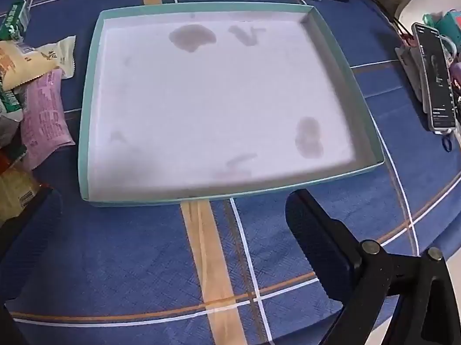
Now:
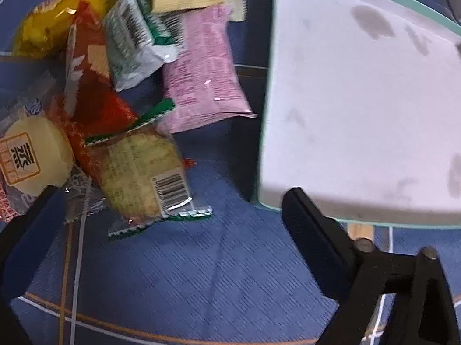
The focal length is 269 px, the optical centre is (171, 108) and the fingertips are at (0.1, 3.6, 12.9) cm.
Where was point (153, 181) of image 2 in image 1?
[19, 200]
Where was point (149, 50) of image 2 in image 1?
[5, 117]
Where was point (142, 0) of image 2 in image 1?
out of view
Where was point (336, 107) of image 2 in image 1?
[154, 119]
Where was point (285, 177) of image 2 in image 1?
[113, 182]
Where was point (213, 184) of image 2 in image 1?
[67, 197]
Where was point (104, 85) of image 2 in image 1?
out of view
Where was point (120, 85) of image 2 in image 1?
out of view
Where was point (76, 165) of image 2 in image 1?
out of view
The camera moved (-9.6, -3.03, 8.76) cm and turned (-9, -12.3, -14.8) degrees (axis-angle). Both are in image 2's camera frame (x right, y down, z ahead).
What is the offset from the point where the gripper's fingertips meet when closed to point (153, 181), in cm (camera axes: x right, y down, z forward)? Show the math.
Same point in image 1: (19, 200)
Lens distortion: too large to triangulate
Depth ≈ 14.8 cm
Right of the camera = (x - centre x) × depth / focal length = (153 - 171) × 14.8 / 269 = -1.0 cm
Down from the camera = (y - centre y) × depth / focal length = (181 - 108) × 14.8 / 269 = 4.0 cm
Offset = (right, down, depth) - fingertips = (-1.0, 4.0, 14.8) - (0.1, 3.6, 12.9) = (-1.1, 0.4, 1.9) cm
Between the fingers? no
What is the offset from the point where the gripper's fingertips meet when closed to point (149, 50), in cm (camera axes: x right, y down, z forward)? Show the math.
Same point in image 1: (5, 117)
Lens distortion: too large to triangulate
Depth ≈ 17.2 cm
Right of the camera = (x - centre x) × depth / focal length = (149 - 171) × 17.2 / 269 = -1.4 cm
Down from the camera = (y - centre y) × depth / focal length = (50 - 108) × 17.2 / 269 = -3.7 cm
Offset = (right, down, depth) - fingertips = (-1.4, -3.7, 17.2) - (0.1, 3.6, 12.9) = (-1.5, -7.3, 4.3) cm
Between the fingers? no
